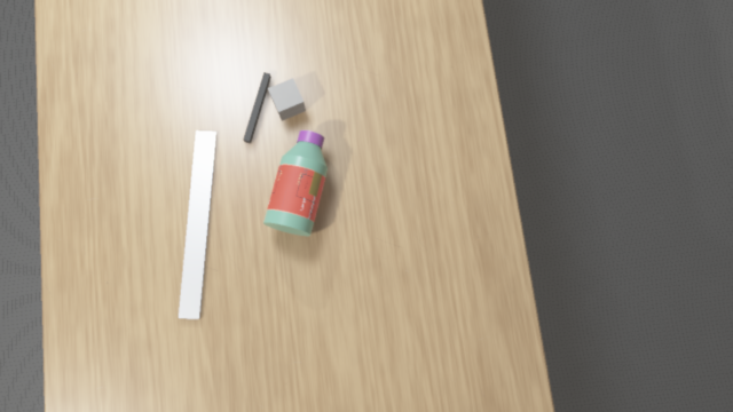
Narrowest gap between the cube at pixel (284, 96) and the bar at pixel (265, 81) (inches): 0.3
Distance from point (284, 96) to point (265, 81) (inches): 1.7
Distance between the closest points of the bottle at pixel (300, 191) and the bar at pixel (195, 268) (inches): 2.8
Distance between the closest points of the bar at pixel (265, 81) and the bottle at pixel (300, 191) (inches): 1.9
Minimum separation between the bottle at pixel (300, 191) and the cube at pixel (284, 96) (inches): 1.2
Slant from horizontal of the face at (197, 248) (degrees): 0
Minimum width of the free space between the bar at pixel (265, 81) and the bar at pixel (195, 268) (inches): 1.3
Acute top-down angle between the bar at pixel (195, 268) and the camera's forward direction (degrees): 2
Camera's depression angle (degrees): 78
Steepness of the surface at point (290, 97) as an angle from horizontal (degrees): 0
